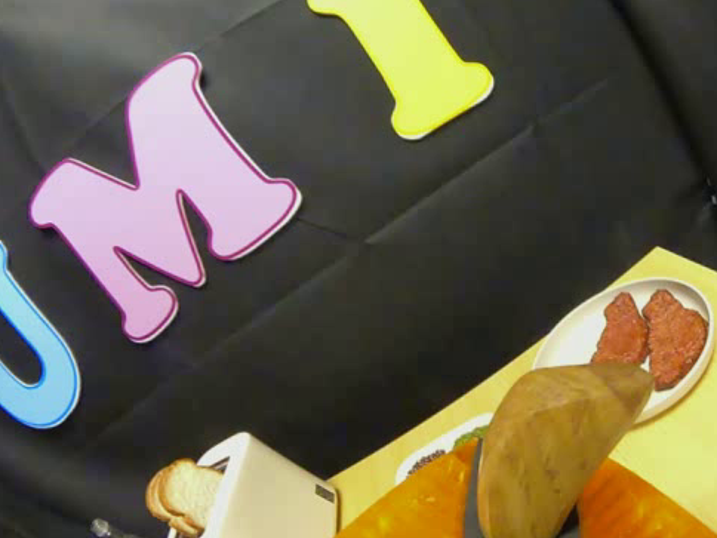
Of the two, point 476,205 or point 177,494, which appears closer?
point 177,494

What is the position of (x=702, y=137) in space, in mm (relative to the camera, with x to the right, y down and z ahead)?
(582, -261, 629)

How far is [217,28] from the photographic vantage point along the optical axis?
59.0cm

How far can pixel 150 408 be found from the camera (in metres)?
0.662

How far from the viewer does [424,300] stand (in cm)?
68.1

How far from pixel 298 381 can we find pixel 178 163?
15.05 inches

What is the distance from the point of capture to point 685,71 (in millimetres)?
577

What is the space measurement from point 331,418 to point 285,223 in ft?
1.093

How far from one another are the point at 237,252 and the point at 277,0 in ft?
1.355

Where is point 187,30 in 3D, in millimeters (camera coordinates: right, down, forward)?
(-284, -371, 583)

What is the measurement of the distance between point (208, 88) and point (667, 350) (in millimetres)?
668

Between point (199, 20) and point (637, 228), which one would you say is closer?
point (199, 20)

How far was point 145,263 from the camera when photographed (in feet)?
2.039

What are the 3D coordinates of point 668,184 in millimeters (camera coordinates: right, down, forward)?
(530, -165, 679)

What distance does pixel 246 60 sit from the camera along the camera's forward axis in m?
0.603

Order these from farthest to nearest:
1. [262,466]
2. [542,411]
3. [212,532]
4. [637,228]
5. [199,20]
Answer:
[637,228] → [199,20] → [262,466] → [212,532] → [542,411]

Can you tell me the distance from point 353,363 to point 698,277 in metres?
0.485

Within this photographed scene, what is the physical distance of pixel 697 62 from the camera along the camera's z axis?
0.546 m

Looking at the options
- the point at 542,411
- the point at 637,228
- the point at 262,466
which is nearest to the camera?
the point at 542,411

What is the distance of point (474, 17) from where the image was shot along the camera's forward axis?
60.9 centimetres

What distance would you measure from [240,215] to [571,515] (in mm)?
604

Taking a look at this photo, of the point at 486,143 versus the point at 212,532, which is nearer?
the point at 212,532

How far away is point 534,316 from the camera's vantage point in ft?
2.298
